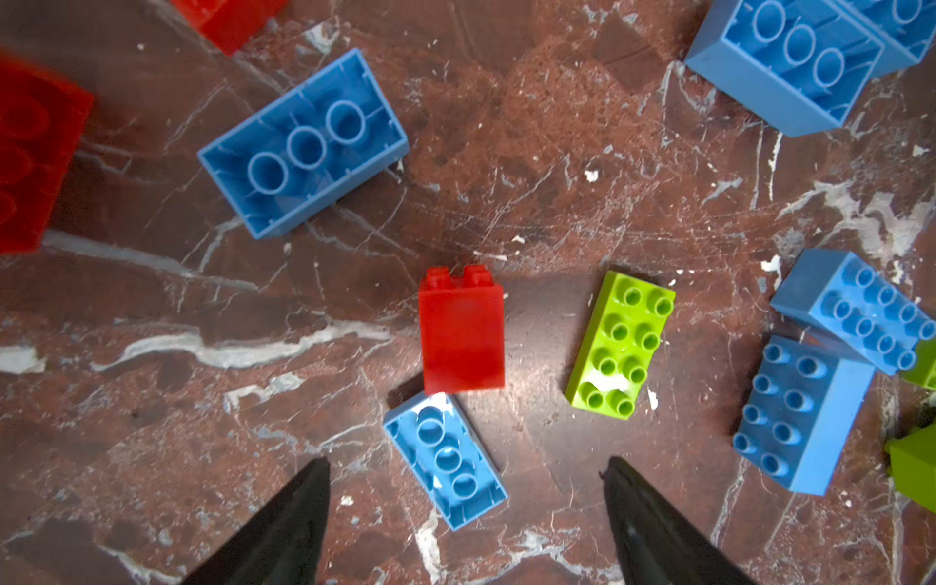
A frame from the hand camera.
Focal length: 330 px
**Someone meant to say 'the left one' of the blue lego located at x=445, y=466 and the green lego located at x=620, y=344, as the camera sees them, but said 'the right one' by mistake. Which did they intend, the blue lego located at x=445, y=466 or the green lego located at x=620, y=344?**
the blue lego

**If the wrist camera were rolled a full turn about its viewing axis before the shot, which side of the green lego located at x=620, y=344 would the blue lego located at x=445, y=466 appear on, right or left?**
left

